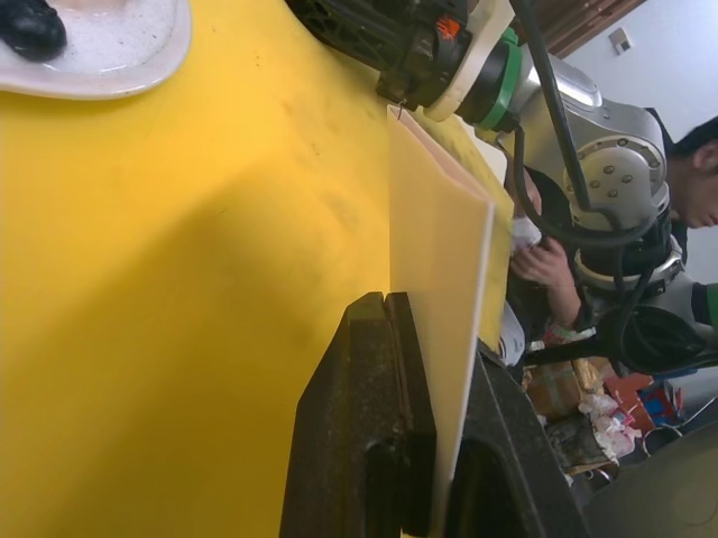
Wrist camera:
Estimate the camera's range to point [451, 142]. Reply in plain English.
Answer:
Looks like 36.9 cm.
Estimate the camera's range to point [380, 402]. Reply in plain English.
Answer:
Looks like 6.1 cm.
Estimate the camera's range to point [72, 297]. Reply in plain English.
Answer:
Looks like 8.7 cm.
Estimate the camera's range to point [208, 286]. Reply in plain English.
Answer:
Looks like 11.3 cm.
Estimate the camera's range to point [379, 365]. Reply in plain English.
Answer:
Looks like 6.7 cm.
